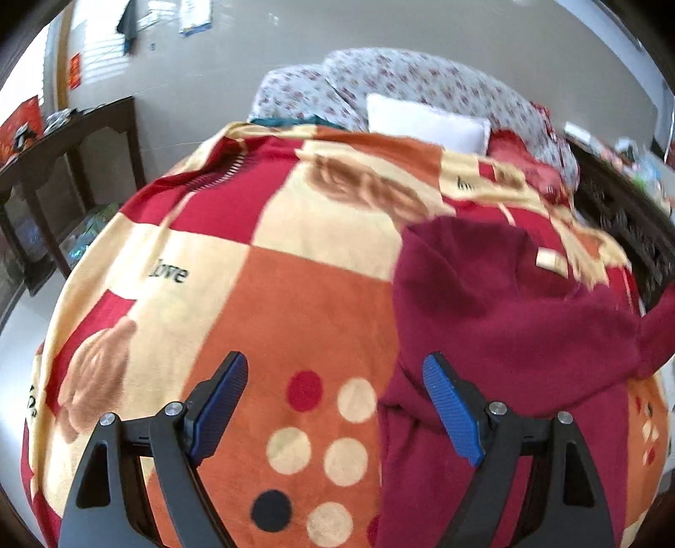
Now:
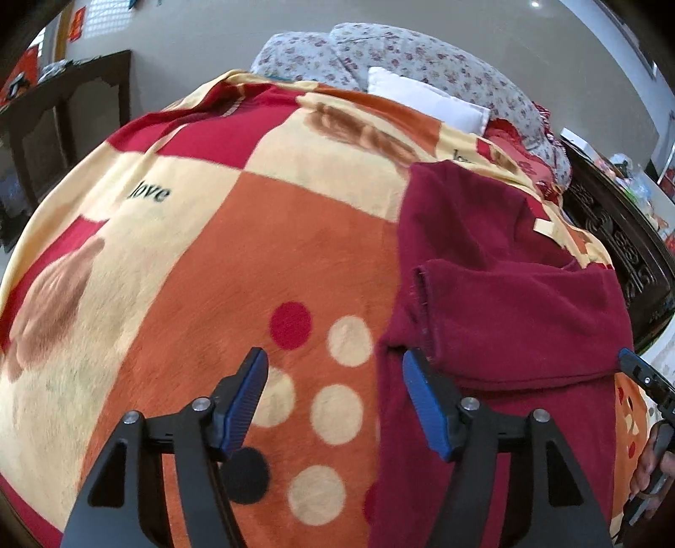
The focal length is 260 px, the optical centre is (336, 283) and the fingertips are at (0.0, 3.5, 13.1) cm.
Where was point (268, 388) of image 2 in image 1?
[288, 443]
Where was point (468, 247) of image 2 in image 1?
[466, 298]
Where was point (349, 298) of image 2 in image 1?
[355, 361]
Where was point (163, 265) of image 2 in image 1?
[191, 345]
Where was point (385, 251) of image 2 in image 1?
[387, 312]
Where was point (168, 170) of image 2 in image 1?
[182, 248]
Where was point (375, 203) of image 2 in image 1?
[375, 265]
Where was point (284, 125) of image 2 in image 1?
[286, 187]
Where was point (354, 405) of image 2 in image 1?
[360, 454]
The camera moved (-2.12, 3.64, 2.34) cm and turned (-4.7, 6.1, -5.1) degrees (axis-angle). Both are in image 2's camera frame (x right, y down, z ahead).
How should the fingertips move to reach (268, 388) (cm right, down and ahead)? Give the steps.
In image 1: (288, 443)
Lens distortion: too large to triangulate
Depth ≈ 13.6 cm
Right of the camera ≈ -3.8 cm
Down from the camera ≈ 6.0 cm
From the fingertips = (right, down, depth) − fingertips = (-3.8, 6.0, 13.6) − (0.0, 3.5, 13.1) = (-3.8, 2.5, 0.5) cm
If I closed now, would that point be between the fingertips? no
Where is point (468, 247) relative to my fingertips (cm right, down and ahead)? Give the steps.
In image 1: (466, 298)
Lens distortion: too large to triangulate
Depth ≈ 19.8 cm
Right of the camera ≈ 11.2 cm
Down from the camera ≈ -3.1 cm
From the fingertips = (right, down, depth) − fingertips = (11.2, -3.1, 19.8) − (0.0, 3.5, 13.1) = (11.2, -6.6, 6.7) cm
If I closed now, would that point be between the fingertips? no
